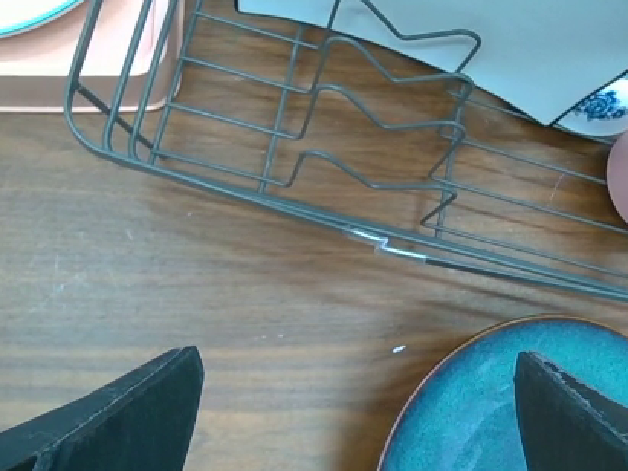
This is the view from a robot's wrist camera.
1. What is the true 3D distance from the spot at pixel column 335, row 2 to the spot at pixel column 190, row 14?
10.4 centimeters
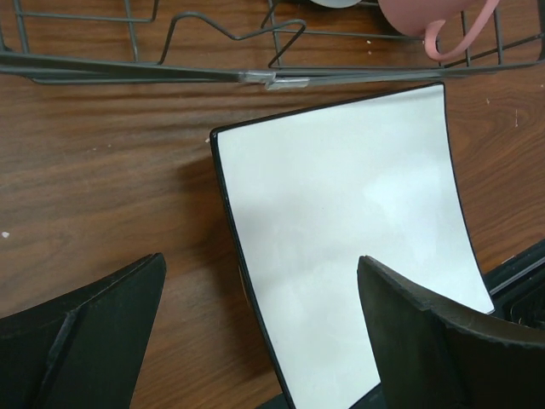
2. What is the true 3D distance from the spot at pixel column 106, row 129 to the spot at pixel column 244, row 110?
10.8 centimeters
